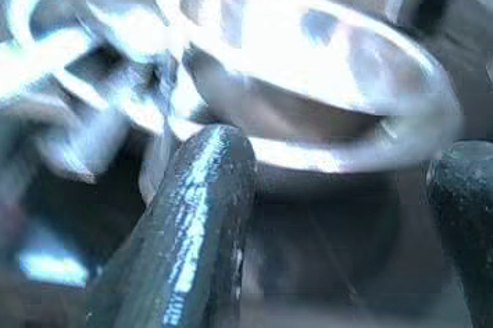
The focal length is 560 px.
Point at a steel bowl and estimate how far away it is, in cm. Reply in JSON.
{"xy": [286, 61], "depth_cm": 25.9}
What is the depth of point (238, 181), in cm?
8.1
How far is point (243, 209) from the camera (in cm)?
8.0
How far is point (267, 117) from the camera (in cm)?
20.2
